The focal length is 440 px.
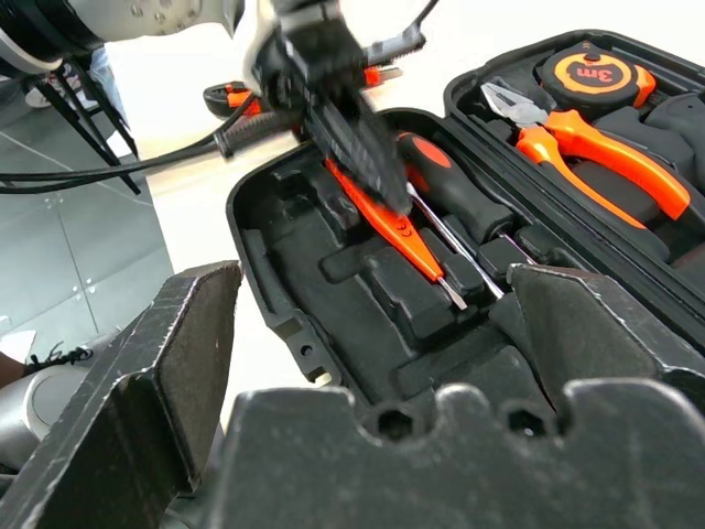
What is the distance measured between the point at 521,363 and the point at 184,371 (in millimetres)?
144

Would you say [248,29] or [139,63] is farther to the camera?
[139,63]

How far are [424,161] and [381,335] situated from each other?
9.9cm

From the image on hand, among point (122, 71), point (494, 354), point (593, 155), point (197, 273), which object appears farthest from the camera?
point (122, 71)

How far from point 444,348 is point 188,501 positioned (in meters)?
0.140

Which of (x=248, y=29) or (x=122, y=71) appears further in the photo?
(x=122, y=71)

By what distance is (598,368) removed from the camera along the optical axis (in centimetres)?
6.9

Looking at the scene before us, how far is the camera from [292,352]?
7.21 inches

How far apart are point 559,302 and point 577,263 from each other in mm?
130

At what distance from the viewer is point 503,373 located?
0.563ft

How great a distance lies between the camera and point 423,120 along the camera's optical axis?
0.852 ft

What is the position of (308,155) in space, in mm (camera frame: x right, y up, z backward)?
(-24, 61, -252)

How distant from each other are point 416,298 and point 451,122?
0.118 m

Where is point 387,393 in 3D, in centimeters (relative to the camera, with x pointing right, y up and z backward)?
(1.5, -5.5, -18.1)

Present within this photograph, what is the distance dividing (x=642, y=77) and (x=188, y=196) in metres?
0.284

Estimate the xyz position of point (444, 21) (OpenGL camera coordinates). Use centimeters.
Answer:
(8.0, 20.5, -37.1)

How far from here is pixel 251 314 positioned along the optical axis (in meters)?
0.219

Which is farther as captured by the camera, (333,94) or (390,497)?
(333,94)

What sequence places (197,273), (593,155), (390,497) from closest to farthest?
(390,497), (197,273), (593,155)

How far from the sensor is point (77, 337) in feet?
3.590

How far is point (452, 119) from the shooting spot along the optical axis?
0.258 metres

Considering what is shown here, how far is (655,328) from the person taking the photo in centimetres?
6.3

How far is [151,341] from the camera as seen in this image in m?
0.062
